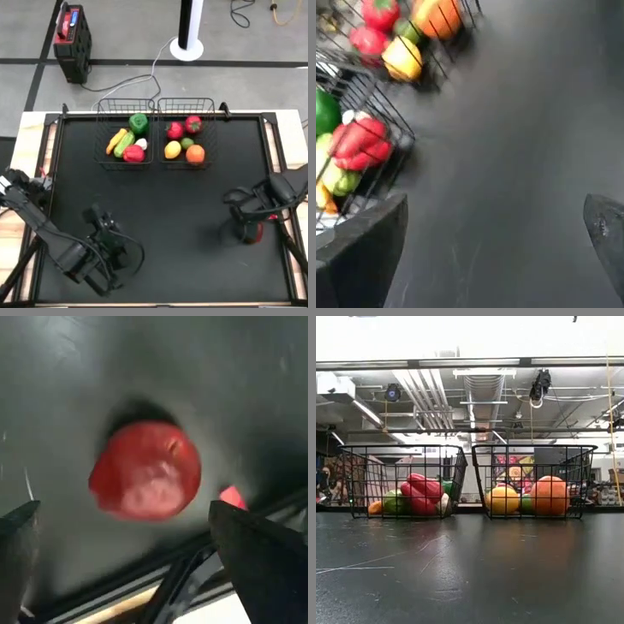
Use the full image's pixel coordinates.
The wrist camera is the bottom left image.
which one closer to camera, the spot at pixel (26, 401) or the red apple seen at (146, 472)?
Looking at the spot at pixel (26, 401) and the red apple seen at (146, 472), the camera sits closer to the red apple seen at (146, 472).
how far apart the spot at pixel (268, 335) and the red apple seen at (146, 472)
Measured in 3D, the distance from the spot at pixel (268, 335) to the red apple seen at (146, 472) is 142 mm.
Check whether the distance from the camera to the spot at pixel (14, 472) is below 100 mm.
no
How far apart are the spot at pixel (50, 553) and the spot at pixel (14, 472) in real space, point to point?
The real-world distance between the spot at pixel (50, 553) and the spot at pixel (14, 472) is approximately 103 mm.
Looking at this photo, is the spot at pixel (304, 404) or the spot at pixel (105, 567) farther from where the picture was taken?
Looking at the spot at pixel (304, 404) and the spot at pixel (105, 567), the one further back is the spot at pixel (105, 567).
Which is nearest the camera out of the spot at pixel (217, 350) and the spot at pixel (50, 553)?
Of the spot at pixel (217, 350) and the spot at pixel (50, 553), the one in front from the camera's view is the spot at pixel (217, 350).
